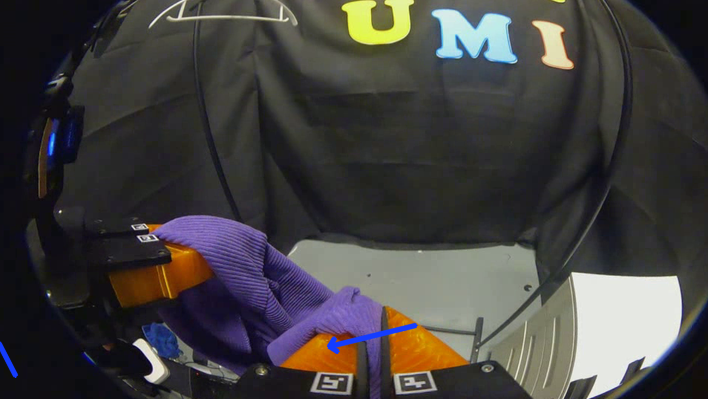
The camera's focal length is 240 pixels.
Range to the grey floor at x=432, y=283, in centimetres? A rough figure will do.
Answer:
103 cm
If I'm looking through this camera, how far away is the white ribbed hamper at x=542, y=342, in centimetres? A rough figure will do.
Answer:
31 cm
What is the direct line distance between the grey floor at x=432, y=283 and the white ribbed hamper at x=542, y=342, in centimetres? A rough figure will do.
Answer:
73 cm
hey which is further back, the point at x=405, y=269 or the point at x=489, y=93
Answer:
the point at x=405, y=269
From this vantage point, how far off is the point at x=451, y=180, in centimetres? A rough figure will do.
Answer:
97 cm
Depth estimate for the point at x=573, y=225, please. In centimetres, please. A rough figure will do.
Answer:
77 cm
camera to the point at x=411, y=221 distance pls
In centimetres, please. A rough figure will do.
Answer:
115 cm
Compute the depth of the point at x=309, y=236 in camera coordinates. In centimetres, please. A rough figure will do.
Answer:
139 cm
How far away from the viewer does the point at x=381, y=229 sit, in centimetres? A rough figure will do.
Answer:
123 cm
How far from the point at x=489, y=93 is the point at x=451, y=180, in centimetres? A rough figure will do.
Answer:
46 cm
